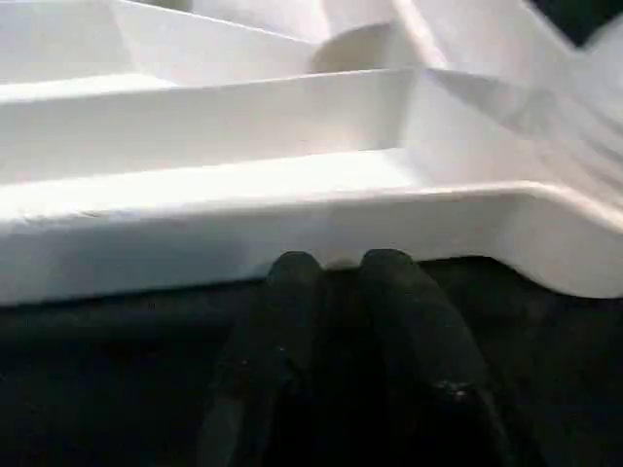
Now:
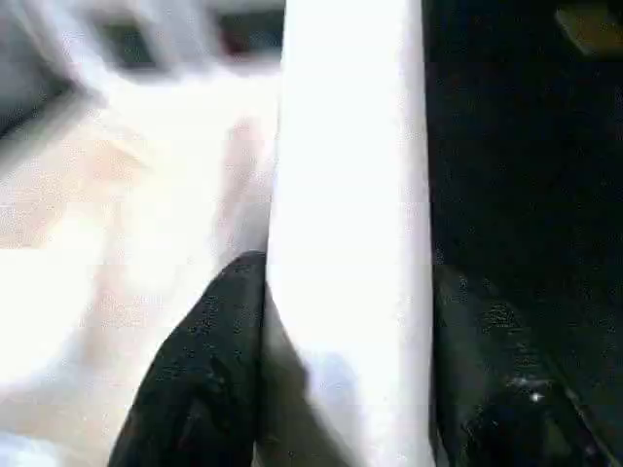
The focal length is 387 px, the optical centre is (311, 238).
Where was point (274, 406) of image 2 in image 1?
moved
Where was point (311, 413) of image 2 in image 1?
moved
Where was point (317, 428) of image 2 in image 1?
moved
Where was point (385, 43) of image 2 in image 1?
out of view
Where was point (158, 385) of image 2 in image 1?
on the gripper
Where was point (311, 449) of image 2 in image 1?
moved
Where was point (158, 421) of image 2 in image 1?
on the gripper
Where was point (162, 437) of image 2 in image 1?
on the gripper
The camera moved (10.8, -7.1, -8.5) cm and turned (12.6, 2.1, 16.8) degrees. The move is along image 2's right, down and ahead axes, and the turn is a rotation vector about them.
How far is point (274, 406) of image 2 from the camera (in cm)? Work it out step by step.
Same point in image 1: it moved, so can't triangulate
Depth by eye ≈ 8.2 cm
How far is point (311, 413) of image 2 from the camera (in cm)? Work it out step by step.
Same point in image 1: it moved, so can't triangulate
Depth by eye ≈ 7.8 cm
